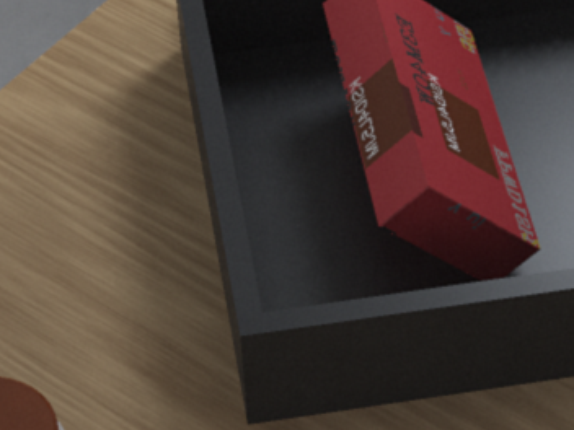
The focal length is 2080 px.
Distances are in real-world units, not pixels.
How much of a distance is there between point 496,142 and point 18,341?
0.294 metres

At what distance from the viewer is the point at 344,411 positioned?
3.660 ft

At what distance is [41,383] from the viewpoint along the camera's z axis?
1136 millimetres

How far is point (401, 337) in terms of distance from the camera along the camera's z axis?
3.537 ft

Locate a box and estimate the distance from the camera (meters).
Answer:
(428, 129), 1.139 meters

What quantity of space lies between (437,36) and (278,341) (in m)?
0.255

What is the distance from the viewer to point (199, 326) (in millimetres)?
1159

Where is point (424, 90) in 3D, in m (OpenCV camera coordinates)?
(0.077, -0.070, 1.168)

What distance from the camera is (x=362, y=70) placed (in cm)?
118.0

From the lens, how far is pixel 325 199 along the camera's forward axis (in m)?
1.217

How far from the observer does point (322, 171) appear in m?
1.232

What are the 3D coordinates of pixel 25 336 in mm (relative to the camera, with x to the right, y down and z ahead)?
(-145, 68, 1159)

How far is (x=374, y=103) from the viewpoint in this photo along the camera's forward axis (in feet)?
3.806
